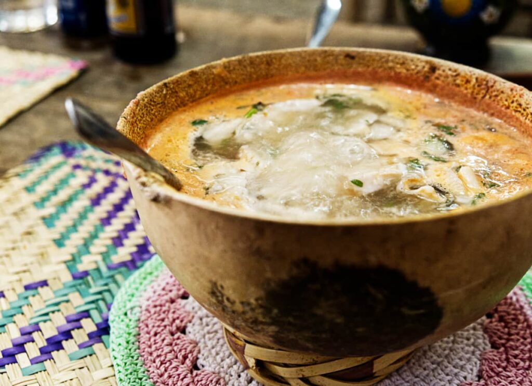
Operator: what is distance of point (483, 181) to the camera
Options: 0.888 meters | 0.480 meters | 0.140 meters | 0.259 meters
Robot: 0.480 meters
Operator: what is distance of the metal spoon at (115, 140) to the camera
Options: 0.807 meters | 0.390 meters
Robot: 0.390 meters
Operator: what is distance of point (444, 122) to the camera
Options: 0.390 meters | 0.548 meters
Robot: 0.548 meters
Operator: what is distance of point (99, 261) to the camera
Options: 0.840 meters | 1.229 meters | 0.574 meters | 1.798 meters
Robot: 0.574 meters
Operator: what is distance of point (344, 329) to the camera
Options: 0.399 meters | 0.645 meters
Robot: 0.399 meters
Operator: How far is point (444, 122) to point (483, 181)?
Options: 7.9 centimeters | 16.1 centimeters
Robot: 7.9 centimeters
